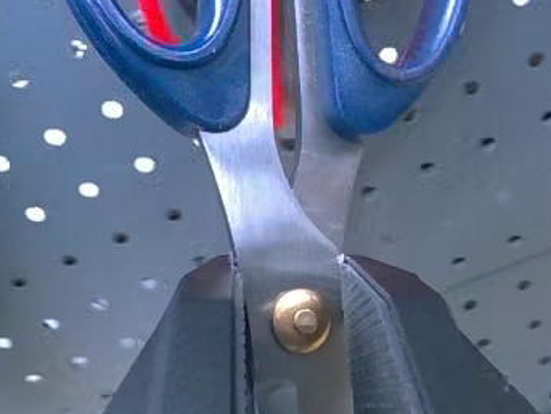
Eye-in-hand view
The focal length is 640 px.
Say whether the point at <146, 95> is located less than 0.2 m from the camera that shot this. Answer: Yes.
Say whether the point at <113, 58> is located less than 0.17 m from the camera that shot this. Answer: Yes.
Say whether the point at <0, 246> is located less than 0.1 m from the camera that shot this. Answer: No.
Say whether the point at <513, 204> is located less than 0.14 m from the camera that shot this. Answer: No.
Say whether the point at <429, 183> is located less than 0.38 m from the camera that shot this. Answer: Yes.
